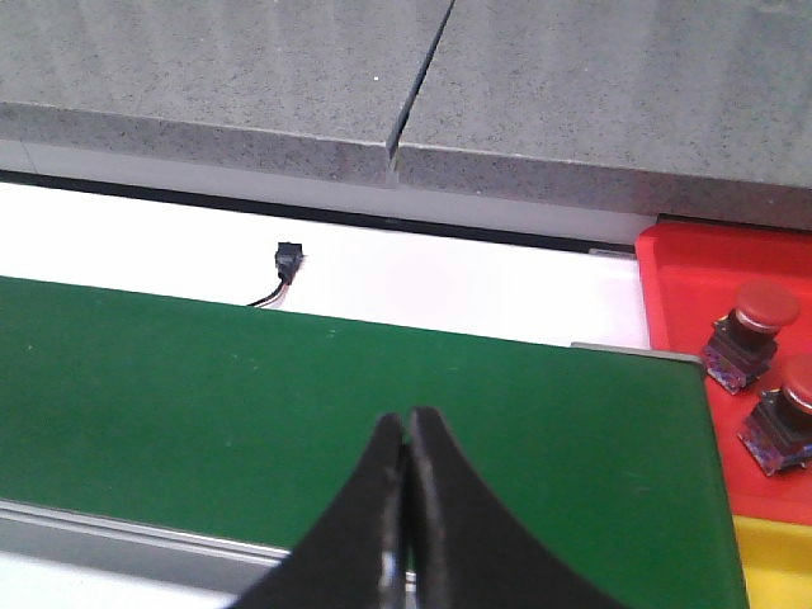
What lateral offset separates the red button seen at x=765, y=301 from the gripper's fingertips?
Right: 8.8 inches

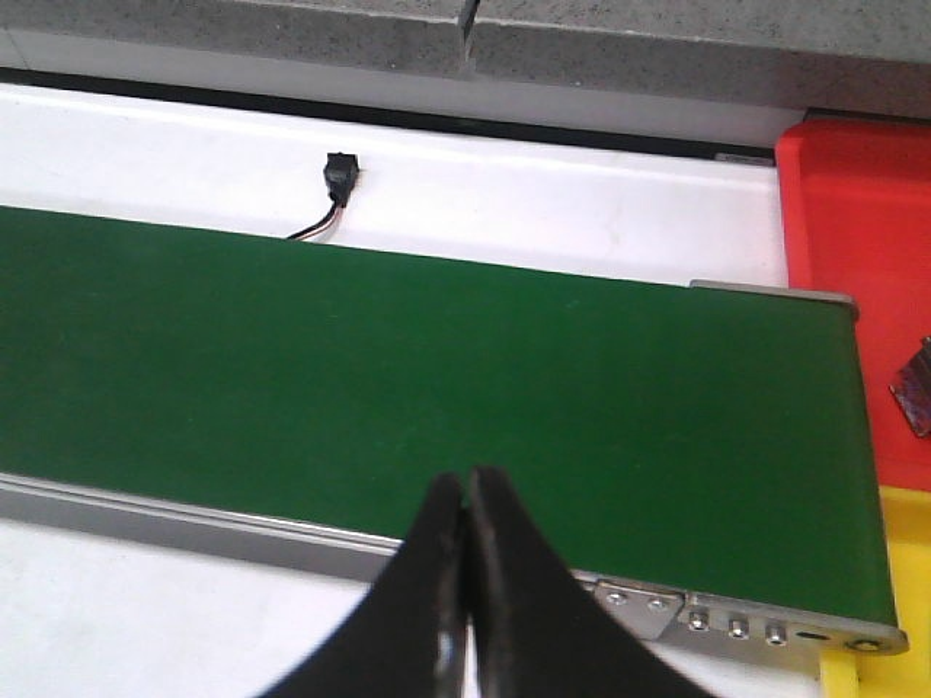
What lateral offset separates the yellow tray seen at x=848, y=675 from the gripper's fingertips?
Right: 6.0 inches

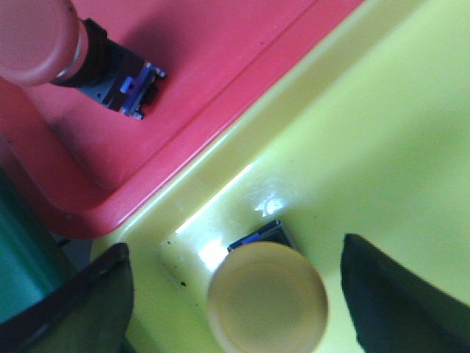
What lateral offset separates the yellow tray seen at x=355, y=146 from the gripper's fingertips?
Right: 2.3 inches

